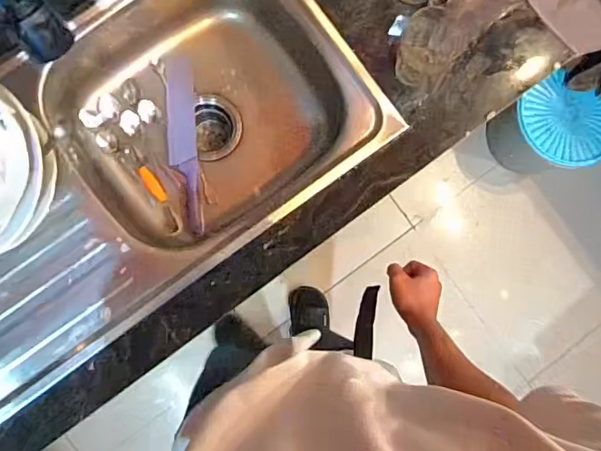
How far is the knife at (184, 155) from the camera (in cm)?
78.9
